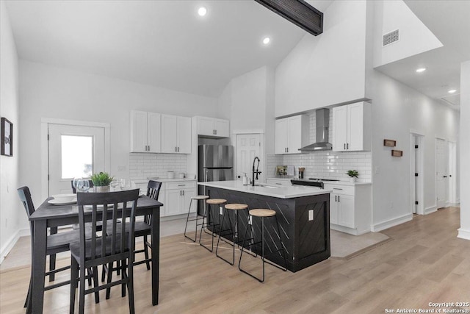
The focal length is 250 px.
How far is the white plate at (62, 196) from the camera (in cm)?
249.2
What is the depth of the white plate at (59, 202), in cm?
240.4
